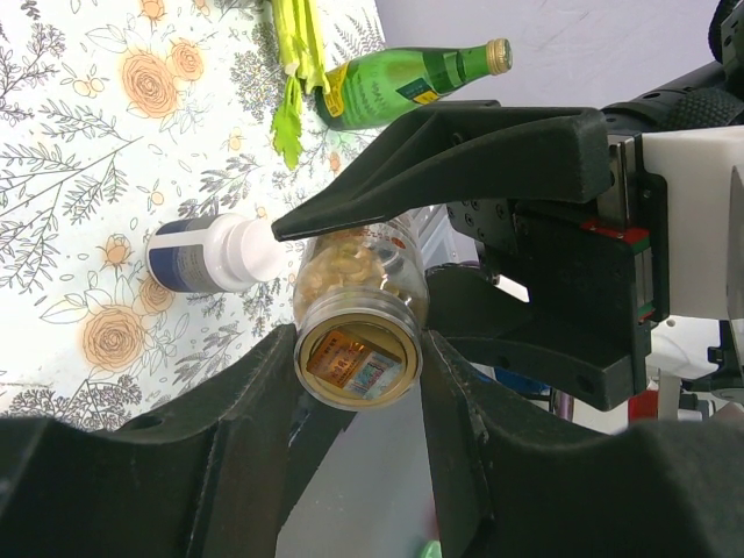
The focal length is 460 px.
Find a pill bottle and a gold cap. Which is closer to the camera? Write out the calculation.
Pill bottle: pixel (228, 252), depth ≈ 26.6 cm
Gold cap: pixel (496, 49), depth ≈ 37.9 cm
Comparison: 26.6 < 37.9
Closer: pill bottle
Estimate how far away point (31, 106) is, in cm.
24.8
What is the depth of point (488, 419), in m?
0.077
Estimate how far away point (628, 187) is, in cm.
12.7
